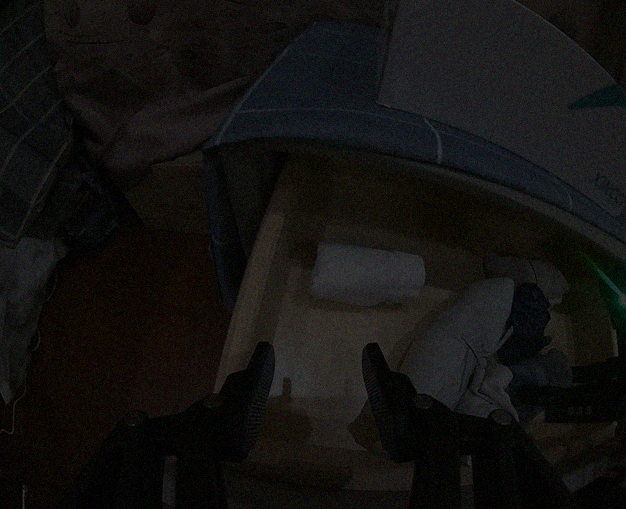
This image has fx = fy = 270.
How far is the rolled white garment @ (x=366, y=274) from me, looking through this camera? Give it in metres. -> In this image, the depth of the rolled white garment @ (x=366, y=274) is roughly 0.206 metres.
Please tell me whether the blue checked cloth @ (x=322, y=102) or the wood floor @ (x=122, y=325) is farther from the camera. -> Comparing the wood floor @ (x=122, y=325) and the blue checked cloth @ (x=322, y=102), the more distant object is the wood floor.
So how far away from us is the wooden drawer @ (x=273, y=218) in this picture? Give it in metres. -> The wooden drawer @ (x=273, y=218) is at a depth of 0.195 metres.
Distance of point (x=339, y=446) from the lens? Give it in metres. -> Relative to the camera, point (x=339, y=446) sits at a depth of 0.180 metres.
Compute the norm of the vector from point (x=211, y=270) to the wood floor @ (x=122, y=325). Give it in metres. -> The straight-line distance between point (x=211, y=270) and the wood floor @ (x=122, y=325) is 0.260 metres.
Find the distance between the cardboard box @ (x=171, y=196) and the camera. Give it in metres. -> In this image, the depth of the cardboard box @ (x=171, y=196) is roughly 0.515 metres.
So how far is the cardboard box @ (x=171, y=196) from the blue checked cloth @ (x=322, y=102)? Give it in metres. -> Taking depth into account, the cardboard box @ (x=171, y=196) and the blue checked cloth @ (x=322, y=102) are 0.469 metres apart.
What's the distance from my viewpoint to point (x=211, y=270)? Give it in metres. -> In this image, the depth of point (x=211, y=270) is roughly 0.592 metres.
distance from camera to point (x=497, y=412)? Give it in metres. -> From where the picture was taken, point (x=497, y=412) is about 0.060 metres away.
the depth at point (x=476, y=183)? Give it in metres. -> Measured from the camera, point (x=476, y=183) is 0.140 metres away.
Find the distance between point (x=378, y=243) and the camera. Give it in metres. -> The range from the camera to point (x=378, y=243) is 0.278 metres.
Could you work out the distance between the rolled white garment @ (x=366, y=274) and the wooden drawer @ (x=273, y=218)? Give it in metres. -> The 3D distance between the rolled white garment @ (x=366, y=274) and the wooden drawer @ (x=273, y=218) comes to 0.081 metres.
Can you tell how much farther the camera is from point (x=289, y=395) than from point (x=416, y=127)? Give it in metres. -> Along the optical axis, point (x=289, y=395) is offset behind point (x=416, y=127) by 0.054 metres.
